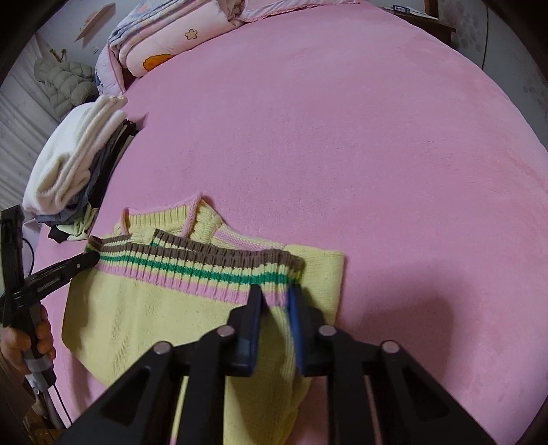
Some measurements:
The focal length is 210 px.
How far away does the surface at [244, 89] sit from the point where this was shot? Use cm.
26.4 cm.
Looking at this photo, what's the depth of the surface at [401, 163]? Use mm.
145 mm.
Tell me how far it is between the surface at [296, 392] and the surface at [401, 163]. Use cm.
18.6 cm.
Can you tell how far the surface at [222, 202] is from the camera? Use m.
0.184 m.
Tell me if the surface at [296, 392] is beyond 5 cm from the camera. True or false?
True.
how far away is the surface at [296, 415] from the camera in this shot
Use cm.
10.0 cm.
